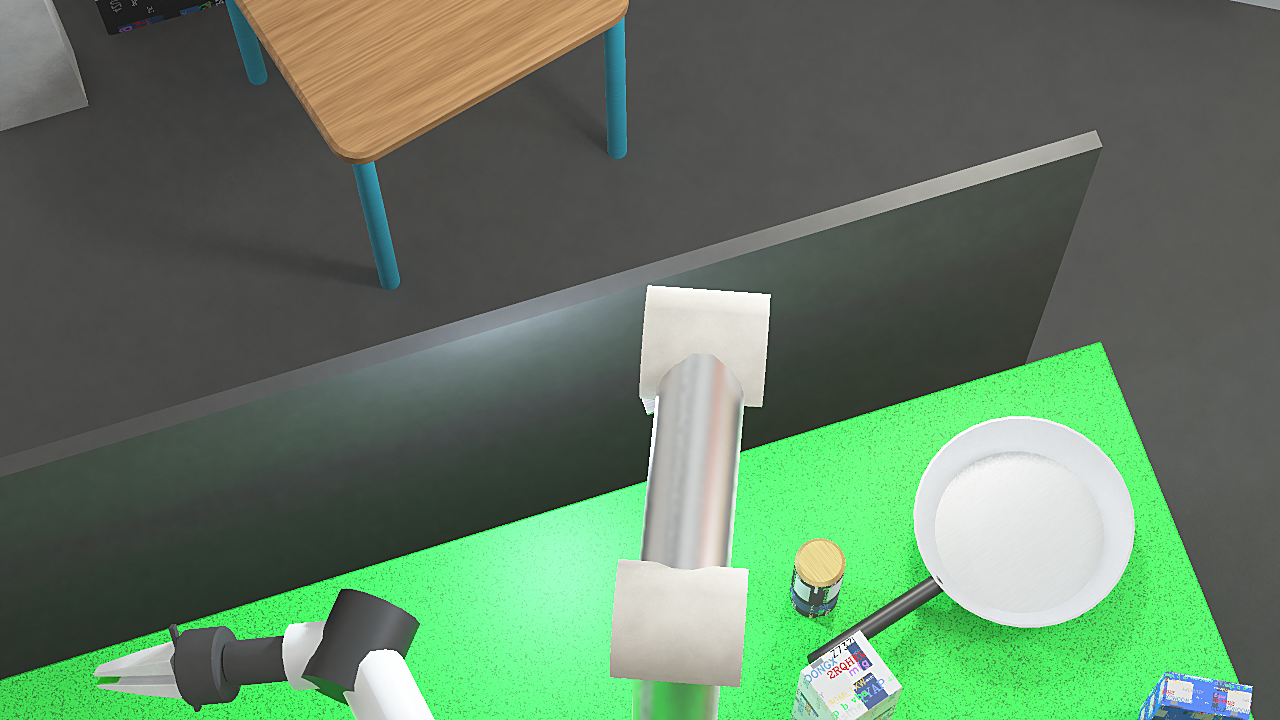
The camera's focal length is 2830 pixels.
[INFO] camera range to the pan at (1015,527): 3.11 m
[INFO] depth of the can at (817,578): 2.96 m
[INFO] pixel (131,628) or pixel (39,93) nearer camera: pixel (131,628)
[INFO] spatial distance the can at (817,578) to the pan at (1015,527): 0.28 m
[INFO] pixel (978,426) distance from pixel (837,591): 0.26 m
